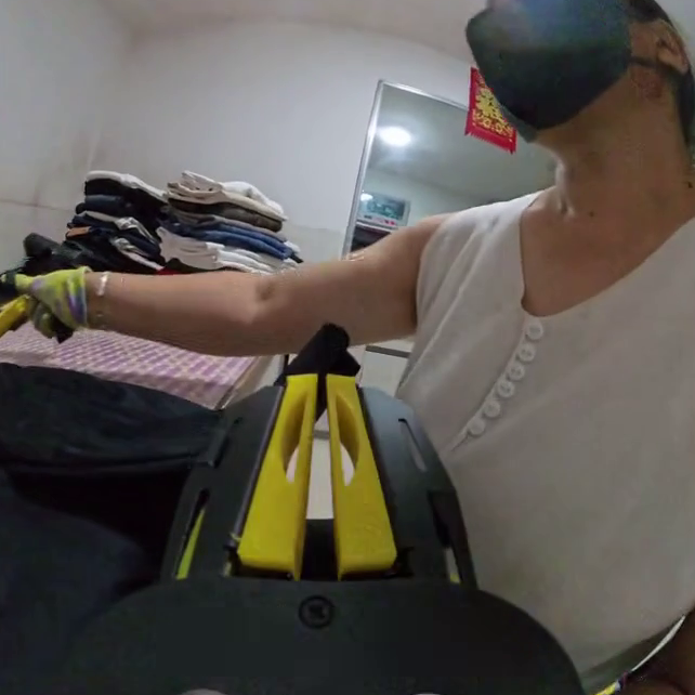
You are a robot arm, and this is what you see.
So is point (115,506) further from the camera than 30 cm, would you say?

No

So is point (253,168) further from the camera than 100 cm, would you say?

Yes

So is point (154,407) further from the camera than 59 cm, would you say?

No

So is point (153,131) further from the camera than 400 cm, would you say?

No

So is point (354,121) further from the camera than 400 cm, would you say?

No

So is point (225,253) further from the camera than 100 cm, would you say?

No

